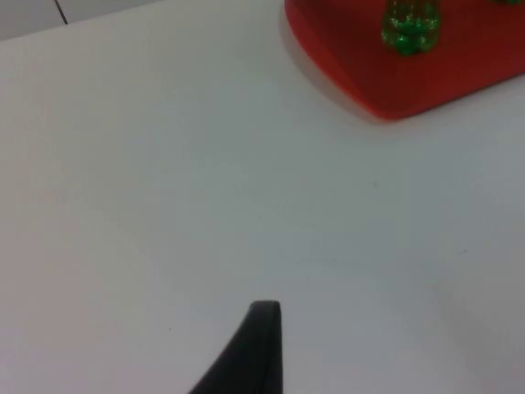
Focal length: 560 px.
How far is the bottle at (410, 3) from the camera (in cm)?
57.1
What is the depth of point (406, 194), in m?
0.498
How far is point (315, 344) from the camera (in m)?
0.416
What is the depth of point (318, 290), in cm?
44.4
